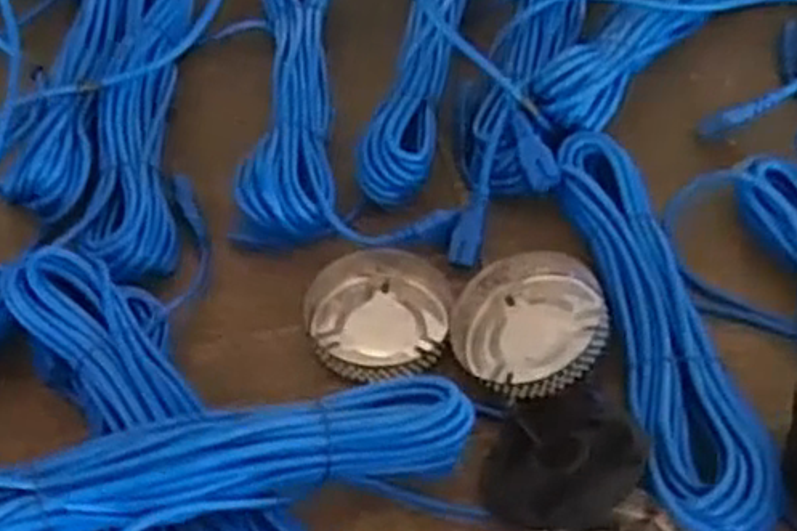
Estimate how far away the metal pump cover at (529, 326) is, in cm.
76.8
